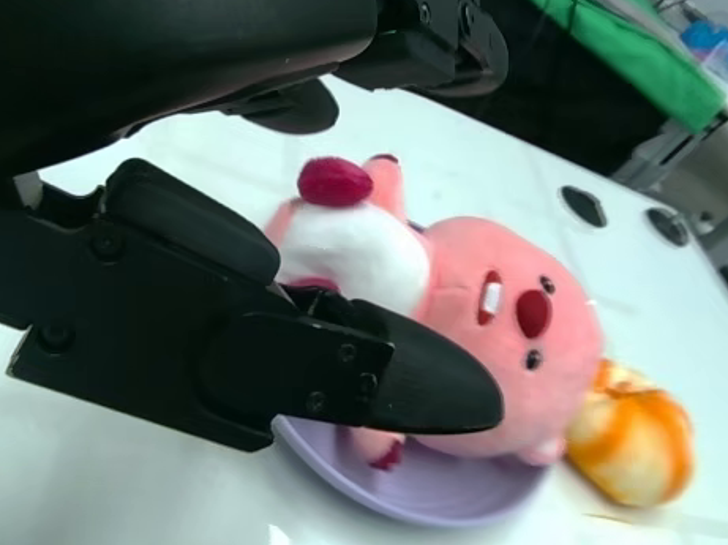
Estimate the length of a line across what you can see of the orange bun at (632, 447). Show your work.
Real size ≈ 8.1 cm
Endpoints: (607, 498), (661, 389)
Size in the image = sqrt((661 - 607)^2 + (498 - 389)^2) = 122 px
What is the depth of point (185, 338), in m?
0.094
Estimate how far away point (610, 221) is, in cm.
67.1
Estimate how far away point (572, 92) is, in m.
0.929
